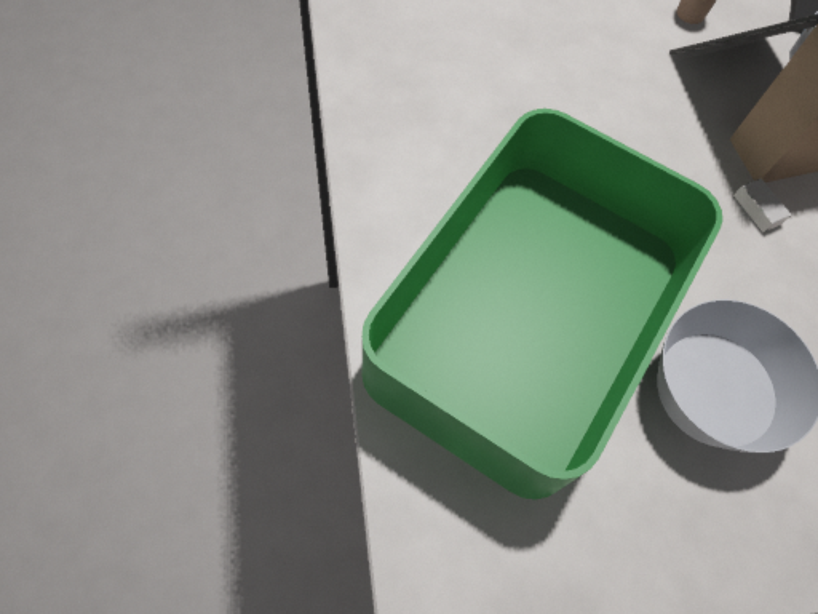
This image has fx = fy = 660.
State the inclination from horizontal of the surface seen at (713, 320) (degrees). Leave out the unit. 72
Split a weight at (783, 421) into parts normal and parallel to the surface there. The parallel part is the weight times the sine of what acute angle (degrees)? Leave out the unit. 71
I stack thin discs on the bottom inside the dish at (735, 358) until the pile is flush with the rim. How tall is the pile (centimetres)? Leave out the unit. 4.0
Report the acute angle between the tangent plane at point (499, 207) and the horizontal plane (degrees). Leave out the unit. 0
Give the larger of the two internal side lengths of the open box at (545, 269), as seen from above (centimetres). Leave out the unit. 26.3
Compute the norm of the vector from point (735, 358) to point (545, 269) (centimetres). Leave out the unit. 17.0
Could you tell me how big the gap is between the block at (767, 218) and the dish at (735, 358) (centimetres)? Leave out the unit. 11.5
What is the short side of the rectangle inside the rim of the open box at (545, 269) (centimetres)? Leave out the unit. 17.1
